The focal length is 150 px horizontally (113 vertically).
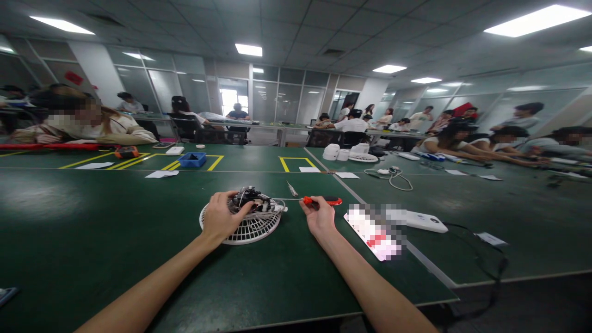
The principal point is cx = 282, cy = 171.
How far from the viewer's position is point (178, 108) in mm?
2305

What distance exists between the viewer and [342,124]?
2.74 metres

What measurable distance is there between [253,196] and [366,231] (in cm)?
29.0

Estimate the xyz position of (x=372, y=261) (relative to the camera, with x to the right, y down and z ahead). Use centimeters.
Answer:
(20.6, 27.2, 33.3)

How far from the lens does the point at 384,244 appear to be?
340 millimetres

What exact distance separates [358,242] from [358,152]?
2.832 feet

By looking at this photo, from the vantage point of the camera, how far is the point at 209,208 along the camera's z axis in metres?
0.32

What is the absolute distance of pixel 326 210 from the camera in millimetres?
335

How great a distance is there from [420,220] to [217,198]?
57.5cm

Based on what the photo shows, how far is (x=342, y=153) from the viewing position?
102.7 centimetres

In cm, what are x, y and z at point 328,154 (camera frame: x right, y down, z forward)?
(32.9, -16.9, 103.2)

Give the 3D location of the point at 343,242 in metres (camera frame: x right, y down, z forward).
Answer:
(0.123, 0.187, 0.291)

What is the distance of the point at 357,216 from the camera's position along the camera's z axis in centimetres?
42.1

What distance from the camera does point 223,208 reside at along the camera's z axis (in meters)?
0.31

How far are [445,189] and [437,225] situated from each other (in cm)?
47.4

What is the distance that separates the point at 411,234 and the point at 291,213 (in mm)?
335

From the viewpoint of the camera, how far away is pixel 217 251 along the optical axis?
0.32 metres
